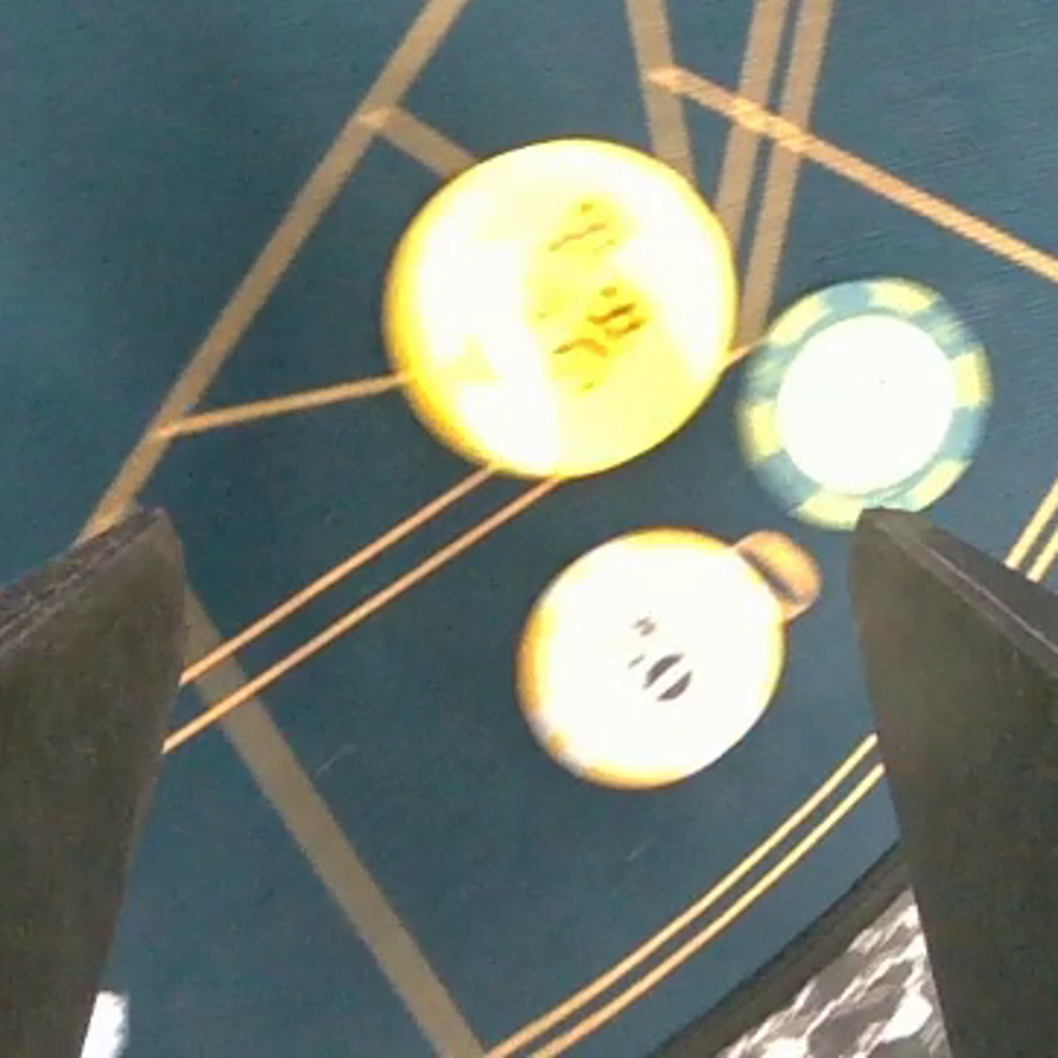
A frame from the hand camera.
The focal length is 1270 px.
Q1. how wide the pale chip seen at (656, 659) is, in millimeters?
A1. 45 millimeters.

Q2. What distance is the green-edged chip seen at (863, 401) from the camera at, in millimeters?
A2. 204 millimeters.

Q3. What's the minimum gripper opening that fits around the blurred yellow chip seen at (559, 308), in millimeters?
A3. 54 millimeters.

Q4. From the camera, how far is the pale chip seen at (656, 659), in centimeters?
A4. 20.3 centimeters.

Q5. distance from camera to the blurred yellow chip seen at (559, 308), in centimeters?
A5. 19.1 centimeters.

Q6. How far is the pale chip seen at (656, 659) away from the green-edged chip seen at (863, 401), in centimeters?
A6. 5.3 centimeters.

